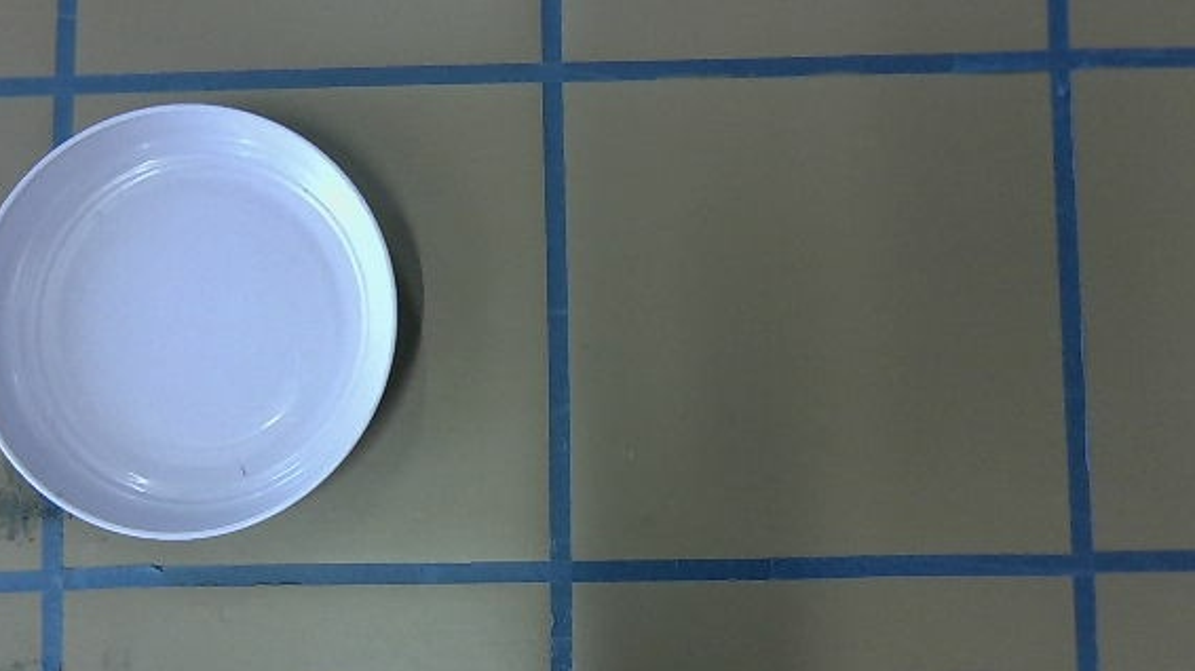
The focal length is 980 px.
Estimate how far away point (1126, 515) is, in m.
0.446
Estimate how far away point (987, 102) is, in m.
0.463
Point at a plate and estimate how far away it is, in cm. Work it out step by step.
Location: (182, 309)
Edges: (180, 106), (180, 539)
Size in pixels = 539 - 106 = 433 px
True size ≈ 19.8 cm
Depth = focal length * true size / size in pixels = 980 * 19.8 / 433 = 44.8 cm
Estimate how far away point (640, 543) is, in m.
0.451
